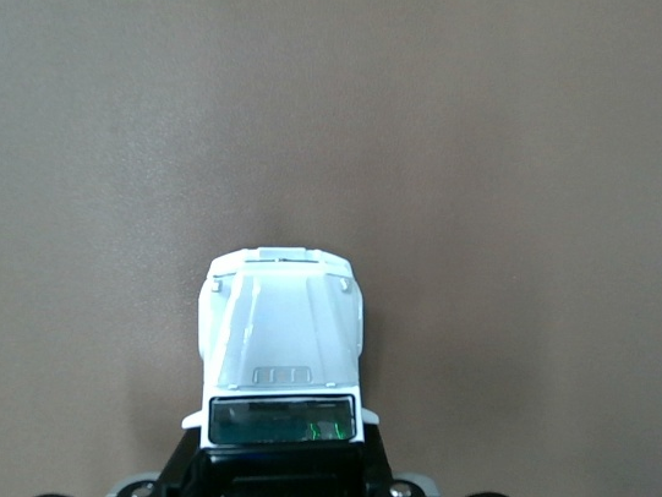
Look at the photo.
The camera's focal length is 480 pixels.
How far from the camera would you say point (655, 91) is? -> 18.1 centimeters
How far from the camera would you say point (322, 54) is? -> 16.6 centimeters
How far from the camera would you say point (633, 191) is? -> 18.0 centimeters
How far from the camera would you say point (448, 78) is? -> 17.2 centimeters
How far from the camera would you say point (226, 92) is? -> 16.2 centimeters
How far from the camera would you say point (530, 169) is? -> 17.5 centimeters
